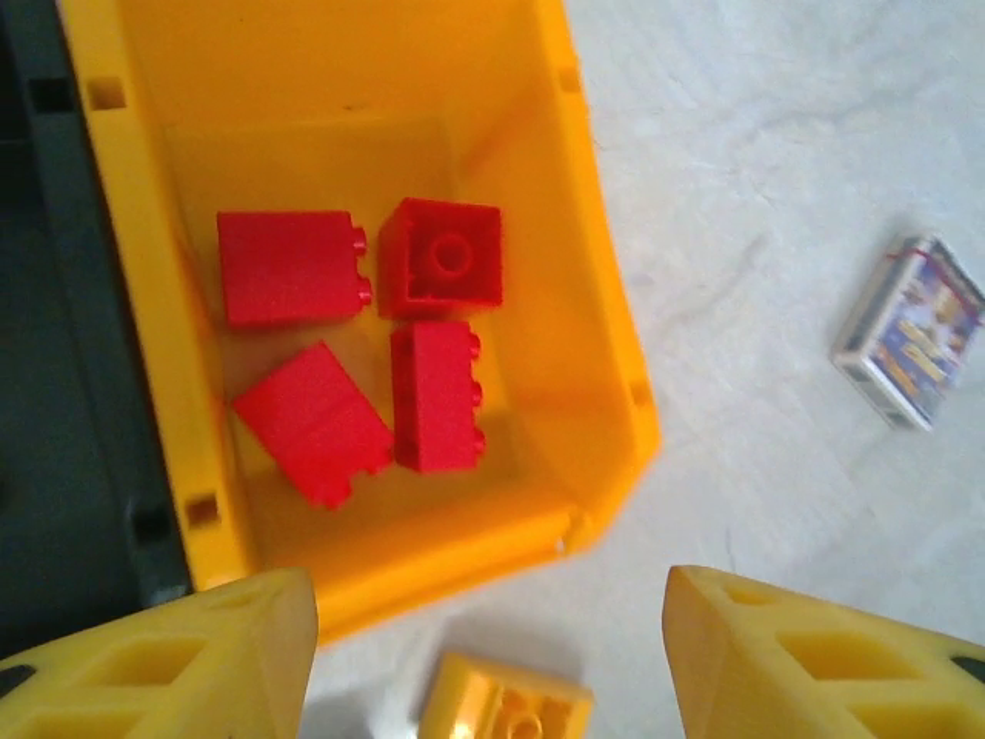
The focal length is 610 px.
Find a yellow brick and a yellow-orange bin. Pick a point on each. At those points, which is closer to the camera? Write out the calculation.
Yellow brick: at (505, 704), depth: about 21.1 cm
Yellow-orange bin: at (610, 330), depth: about 17.1 cm
Depths: 17.1 < 21.1
Closer to the camera: yellow-orange bin
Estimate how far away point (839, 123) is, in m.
0.31
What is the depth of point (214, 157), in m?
0.20
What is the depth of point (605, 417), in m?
0.18
